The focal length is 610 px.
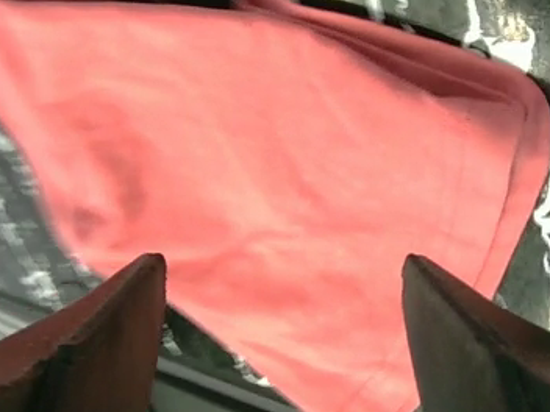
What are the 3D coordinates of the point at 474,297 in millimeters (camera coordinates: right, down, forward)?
(37, 17, 114)

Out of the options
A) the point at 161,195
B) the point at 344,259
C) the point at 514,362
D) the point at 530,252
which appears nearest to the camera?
the point at 514,362

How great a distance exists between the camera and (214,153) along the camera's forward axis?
26.6 cm

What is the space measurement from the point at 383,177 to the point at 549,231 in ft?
0.198

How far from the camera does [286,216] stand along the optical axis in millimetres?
268

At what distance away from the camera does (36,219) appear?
493 mm

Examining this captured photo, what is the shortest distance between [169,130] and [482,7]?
0.463ft

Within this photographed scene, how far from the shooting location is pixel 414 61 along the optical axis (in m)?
0.198

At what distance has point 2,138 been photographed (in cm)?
45.2

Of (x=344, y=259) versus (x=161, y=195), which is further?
(x=161, y=195)

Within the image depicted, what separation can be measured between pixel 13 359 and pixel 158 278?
0.198 feet

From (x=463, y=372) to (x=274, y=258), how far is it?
0.616 feet

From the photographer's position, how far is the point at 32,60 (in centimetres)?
25.8

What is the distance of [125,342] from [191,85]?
0.150 m

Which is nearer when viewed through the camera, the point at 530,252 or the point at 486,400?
the point at 486,400

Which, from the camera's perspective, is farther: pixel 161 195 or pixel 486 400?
pixel 161 195

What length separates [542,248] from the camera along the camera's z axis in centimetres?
21.1

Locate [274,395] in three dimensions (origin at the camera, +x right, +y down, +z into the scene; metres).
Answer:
(0.000, 0.123, 0.401)

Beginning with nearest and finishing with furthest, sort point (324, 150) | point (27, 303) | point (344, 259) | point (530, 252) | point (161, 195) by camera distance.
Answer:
point (530, 252)
point (324, 150)
point (344, 259)
point (161, 195)
point (27, 303)

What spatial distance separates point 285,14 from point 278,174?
0.219 feet

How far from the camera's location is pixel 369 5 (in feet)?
0.668

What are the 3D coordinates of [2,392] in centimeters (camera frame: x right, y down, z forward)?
(-3.2, 2.2, 7.2)

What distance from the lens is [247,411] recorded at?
436 millimetres
